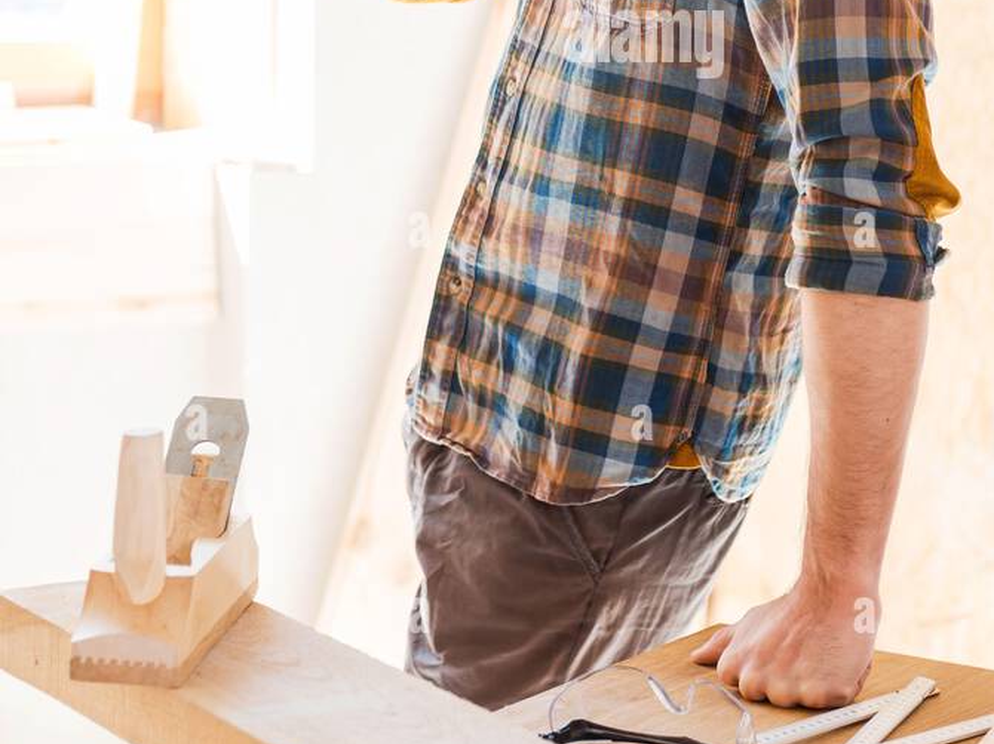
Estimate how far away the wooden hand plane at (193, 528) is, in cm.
114.5
